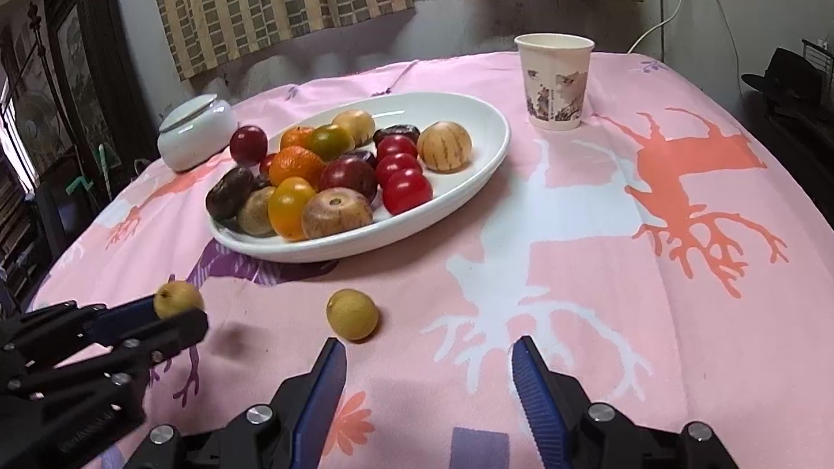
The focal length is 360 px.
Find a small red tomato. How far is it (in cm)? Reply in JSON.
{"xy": [408, 189], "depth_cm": 21.3}
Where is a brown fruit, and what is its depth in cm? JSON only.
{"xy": [338, 210], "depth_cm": 19.1}
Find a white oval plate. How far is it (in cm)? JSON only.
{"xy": [418, 108], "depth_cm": 34.4}
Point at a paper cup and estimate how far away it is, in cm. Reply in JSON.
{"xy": [556, 61], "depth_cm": 24.9}
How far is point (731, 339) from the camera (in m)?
0.122
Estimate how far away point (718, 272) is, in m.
0.148
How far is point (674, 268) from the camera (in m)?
0.159
